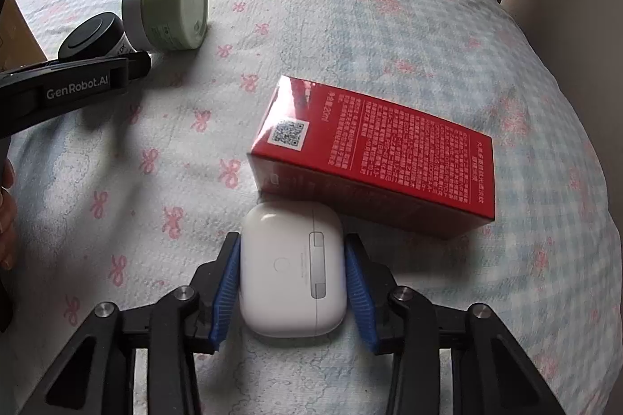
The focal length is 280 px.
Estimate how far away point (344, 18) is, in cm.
20.2
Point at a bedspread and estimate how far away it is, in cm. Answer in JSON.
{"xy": [335, 22], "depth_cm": 19.9}
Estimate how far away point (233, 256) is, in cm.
10.0
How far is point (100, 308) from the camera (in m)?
0.061
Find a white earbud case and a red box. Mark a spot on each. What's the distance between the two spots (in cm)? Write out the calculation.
White earbud case: pixel (291, 270), depth: about 10.1 cm
Red box: pixel (379, 157), depth: about 10.2 cm
Offset across the image: about 5.5 cm
Depth offset = 10.2 - 10.1 = 0.1 cm
Distance = sqrt(offset across the image^2 + depth offset^2) = sqrt(5.5^2 + 0.1^2) = 5.5 cm
